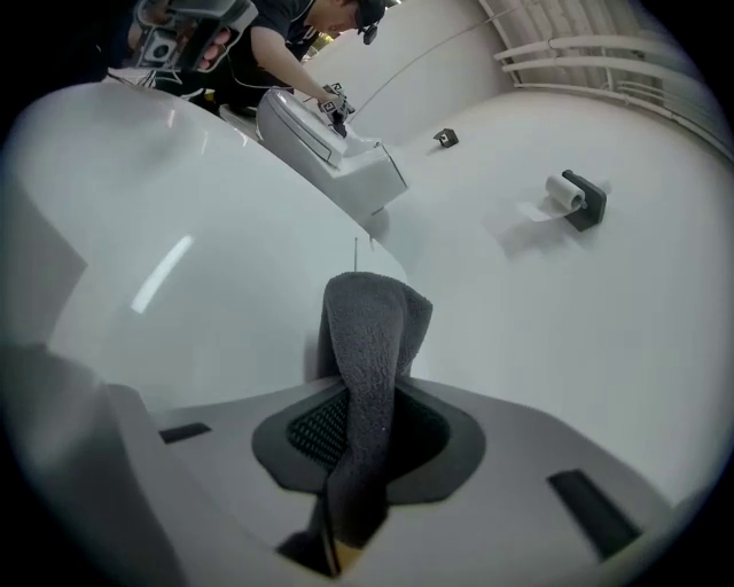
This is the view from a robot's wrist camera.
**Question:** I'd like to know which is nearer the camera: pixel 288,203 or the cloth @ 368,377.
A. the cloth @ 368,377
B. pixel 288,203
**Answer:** A. the cloth @ 368,377

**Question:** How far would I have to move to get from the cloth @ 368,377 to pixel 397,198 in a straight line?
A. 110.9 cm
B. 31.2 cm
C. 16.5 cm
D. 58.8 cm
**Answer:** A. 110.9 cm

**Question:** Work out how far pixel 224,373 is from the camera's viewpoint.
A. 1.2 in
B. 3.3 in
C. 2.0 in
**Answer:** B. 3.3 in

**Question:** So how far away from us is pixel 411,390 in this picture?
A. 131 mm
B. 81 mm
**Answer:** B. 81 mm

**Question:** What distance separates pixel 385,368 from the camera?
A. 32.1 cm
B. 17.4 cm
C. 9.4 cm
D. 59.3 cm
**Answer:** C. 9.4 cm

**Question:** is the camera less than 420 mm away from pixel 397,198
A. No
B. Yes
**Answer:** A. No

